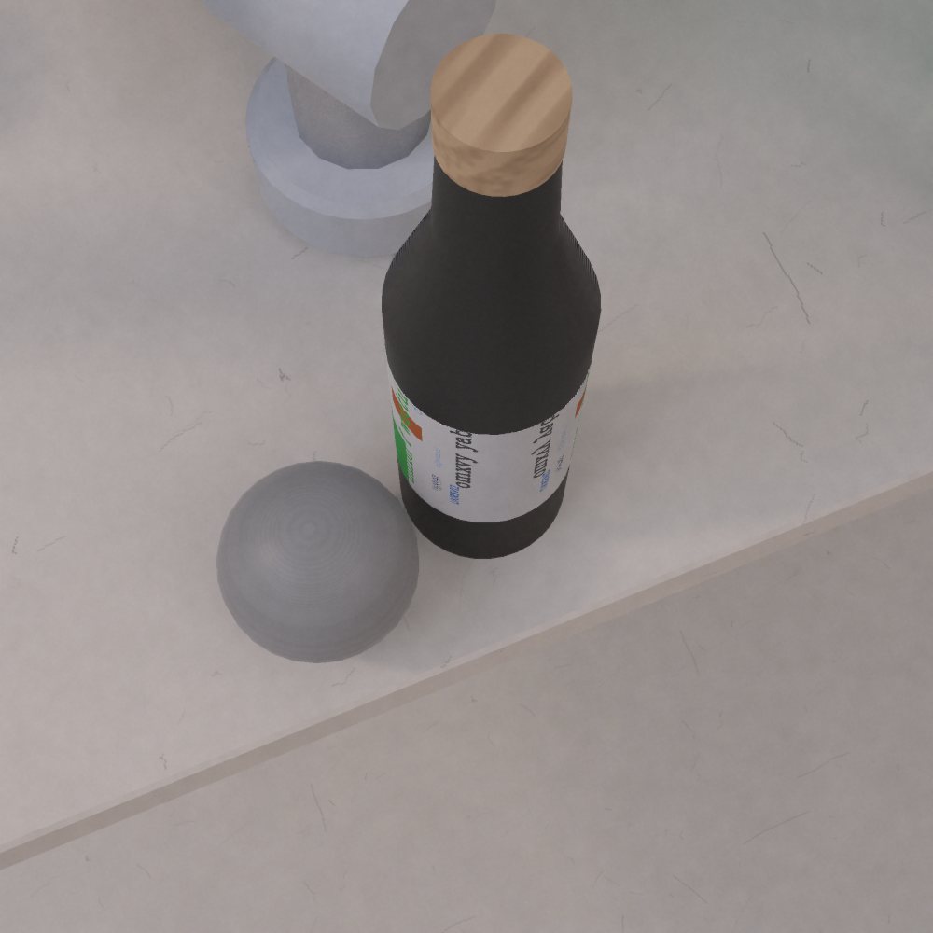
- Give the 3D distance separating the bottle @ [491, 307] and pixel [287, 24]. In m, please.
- It comes to 0.151 m.
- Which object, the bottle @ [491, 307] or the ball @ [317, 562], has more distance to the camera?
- The ball is more distant.
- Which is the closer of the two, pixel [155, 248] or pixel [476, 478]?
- Should be pixel [476, 478].
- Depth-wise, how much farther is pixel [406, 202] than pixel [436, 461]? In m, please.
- Estimated 0.091 m.
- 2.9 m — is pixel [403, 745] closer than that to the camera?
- Yes.
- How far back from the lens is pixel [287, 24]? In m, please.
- 0.442 m, roughly.
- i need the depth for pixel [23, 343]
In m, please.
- Looks like 0.530 m.
